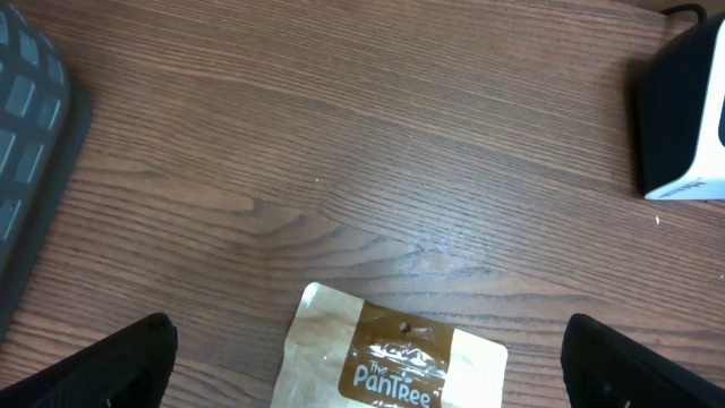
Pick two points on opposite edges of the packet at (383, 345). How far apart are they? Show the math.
Physical size ≈ 15.6 cm
Edge pixels: (284, 345), (500, 345)
Size in the image = 500 - 284 = 216 px
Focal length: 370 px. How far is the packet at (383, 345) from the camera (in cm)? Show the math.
Depth = focal length * physical size / size in the image = 370 * 15.6 / 216 = 26.7 cm
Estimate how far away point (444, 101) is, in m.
0.298
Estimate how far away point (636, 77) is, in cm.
30.8
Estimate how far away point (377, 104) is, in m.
0.295
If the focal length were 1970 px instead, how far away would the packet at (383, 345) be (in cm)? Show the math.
Depth = focal length * physical size / size in the image = 1970 * 15.6 / 216 = 142.3 cm
